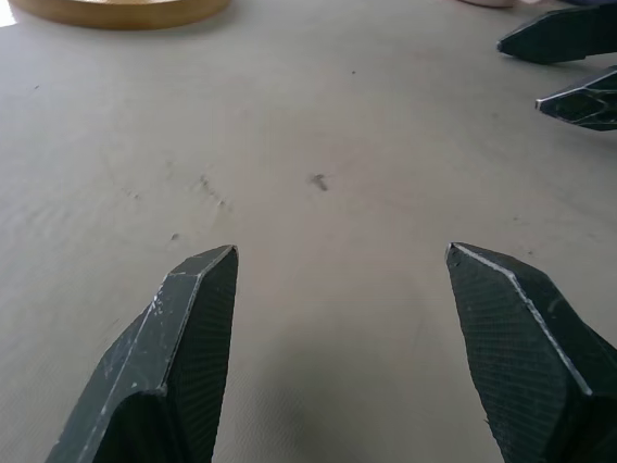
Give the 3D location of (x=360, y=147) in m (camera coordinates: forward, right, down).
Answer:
(0.176, 0.021, -0.035)

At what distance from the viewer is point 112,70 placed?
7.52 inches

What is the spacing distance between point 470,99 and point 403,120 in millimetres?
47

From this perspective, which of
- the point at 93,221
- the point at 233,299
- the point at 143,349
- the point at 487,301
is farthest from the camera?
the point at 93,221

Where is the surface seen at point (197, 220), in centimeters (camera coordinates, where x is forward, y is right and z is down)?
(13.8, -3.6, -0.4)

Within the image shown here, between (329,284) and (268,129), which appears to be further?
(268,129)

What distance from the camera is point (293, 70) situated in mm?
212

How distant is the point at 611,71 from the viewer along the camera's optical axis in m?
0.18

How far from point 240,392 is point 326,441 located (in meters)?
0.02

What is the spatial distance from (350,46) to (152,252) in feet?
0.57

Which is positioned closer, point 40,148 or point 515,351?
point 515,351

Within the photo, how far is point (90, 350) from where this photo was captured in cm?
10.2

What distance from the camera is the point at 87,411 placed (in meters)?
0.06

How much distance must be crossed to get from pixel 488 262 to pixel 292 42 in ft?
0.62

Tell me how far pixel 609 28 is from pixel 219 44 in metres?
0.22

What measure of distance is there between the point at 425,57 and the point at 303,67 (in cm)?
7.8

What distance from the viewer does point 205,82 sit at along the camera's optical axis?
0.19 m

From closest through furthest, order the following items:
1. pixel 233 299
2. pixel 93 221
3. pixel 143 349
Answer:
1. pixel 143 349
2. pixel 233 299
3. pixel 93 221

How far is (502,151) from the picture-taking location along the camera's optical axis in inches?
7.31

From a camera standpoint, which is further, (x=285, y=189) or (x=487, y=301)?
(x=285, y=189)

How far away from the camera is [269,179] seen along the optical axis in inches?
6.10

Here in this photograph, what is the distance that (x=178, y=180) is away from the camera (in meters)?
0.15

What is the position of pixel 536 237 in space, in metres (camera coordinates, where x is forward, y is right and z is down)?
(0.151, 0.080, 0.002)
